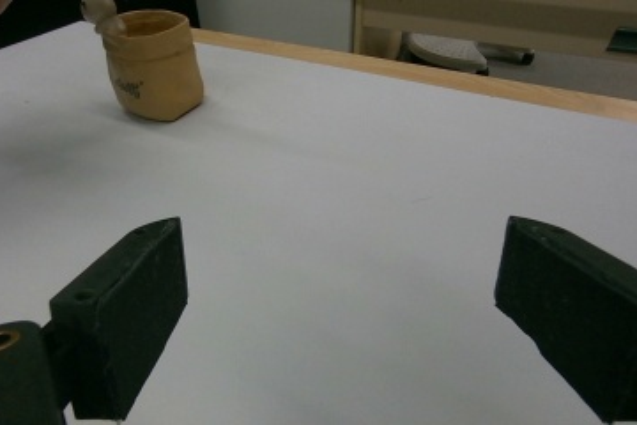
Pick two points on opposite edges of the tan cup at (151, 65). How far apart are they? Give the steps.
Physical size ≈ 7.4 cm
Endpoints: (111, 75), (195, 55)
Apparent size = sqrt((195 - 111)^2 + (75 - 55)^2) = 86 px
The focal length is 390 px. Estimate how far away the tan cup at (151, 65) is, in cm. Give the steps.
Depth = focal length * physical size / apparent size = 390 * 7.4 / 86 = 33.6 cm
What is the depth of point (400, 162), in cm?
29.5
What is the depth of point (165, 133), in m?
0.336
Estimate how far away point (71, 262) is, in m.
0.229
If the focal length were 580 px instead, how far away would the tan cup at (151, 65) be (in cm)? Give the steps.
Depth = focal length * physical size / apparent size = 580 * 7.4 / 86 = 49.9 cm
